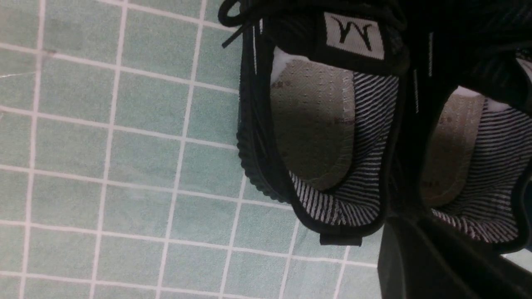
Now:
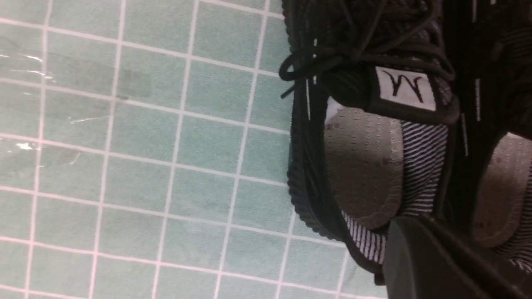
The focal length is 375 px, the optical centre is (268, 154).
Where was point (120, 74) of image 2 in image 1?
[45, 24]
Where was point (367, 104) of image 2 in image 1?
[312, 51]
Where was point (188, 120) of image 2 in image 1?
[125, 76]
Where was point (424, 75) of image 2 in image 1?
[375, 23]
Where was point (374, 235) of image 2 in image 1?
[322, 195]
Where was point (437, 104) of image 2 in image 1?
[386, 53]
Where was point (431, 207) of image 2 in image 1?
[379, 165]
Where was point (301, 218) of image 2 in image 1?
[251, 182]
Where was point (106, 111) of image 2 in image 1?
[31, 66]
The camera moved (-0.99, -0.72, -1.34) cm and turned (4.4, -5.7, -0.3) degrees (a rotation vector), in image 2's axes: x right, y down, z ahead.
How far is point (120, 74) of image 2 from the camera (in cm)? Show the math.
Same point in image 1: (45, 24)
Lens distortion: small
Corrected for the turn = (45, 24) rotated by (-4.4, 5.7, 0.3) degrees = (98, 60)
Shift in x = 98 - 120 = -22 px
Pixels from centre = 98 - 268 = -170 px
Depth = (focal length * move right - pixels from centre * move ahead) / shift = (375 * (-0.99) - (-170) * (-1.34)) / (-22) = (-371.25 - 227.8) / (-22) = -599.05 / (-22) = 27.2 cm
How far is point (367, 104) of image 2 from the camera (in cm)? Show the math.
Same point in image 1: (312, 51)
Lens distortion: small
Corrected for the turn = (312, 51) rotated by (-4.4, 5.7, 0.3) degrees = (350, 80)
Shift in y = 80 - 104 = -24 px
Pixels from centre = 80 - 154 = -74 px
Depth = (focal length * move down - pixels from centre * move ahead) / shift = (375 * (-0.72) - (-74) * (-1.34)) / (-24) = (-270 - 99.16) / (-24) = -369.16 / (-24) = 15.4 cm
